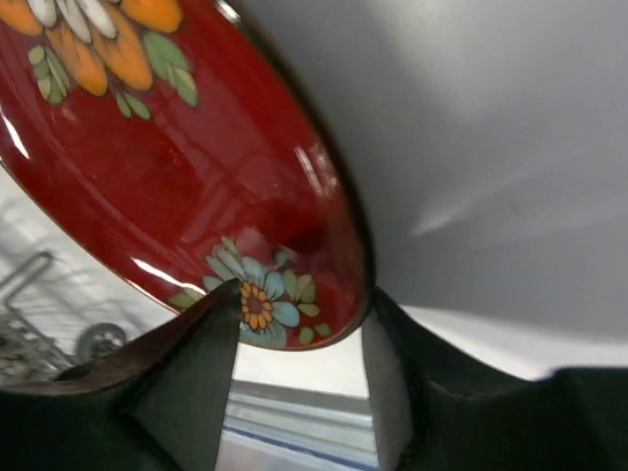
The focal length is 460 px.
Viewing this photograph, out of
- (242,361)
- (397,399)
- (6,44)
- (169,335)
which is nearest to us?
(397,399)

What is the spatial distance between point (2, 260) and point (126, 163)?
315 millimetres

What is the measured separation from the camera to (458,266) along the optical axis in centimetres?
12.2

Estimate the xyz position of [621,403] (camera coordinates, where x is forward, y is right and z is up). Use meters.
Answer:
(0.032, 0.022, -0.012)

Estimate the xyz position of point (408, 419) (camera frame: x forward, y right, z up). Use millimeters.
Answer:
(65, 14, -26)

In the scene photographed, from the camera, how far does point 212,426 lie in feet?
0.354

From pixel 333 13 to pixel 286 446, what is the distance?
1.111 feet

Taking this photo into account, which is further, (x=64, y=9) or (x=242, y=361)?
(x=242, y=361)

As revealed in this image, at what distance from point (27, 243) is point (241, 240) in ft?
0.807

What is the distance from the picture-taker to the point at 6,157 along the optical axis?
6.88 inches

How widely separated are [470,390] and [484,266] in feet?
0.196

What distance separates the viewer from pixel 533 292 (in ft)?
0.377

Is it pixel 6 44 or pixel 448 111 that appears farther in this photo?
pixel 6 44

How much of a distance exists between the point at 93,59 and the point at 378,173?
0.265ft

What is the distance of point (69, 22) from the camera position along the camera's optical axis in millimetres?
113

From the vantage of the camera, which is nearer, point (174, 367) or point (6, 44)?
point (174, 367)

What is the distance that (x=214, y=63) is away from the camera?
0.098 meters

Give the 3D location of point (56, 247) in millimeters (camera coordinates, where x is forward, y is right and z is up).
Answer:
(289, -165, -7)

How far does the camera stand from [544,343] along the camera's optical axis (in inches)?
4.97

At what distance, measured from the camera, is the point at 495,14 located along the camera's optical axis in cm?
7.5

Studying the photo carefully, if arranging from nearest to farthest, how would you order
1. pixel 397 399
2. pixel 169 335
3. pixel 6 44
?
pixel 397 399, pixel 169 335, pixel 6 44

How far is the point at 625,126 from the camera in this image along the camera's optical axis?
0.253ft
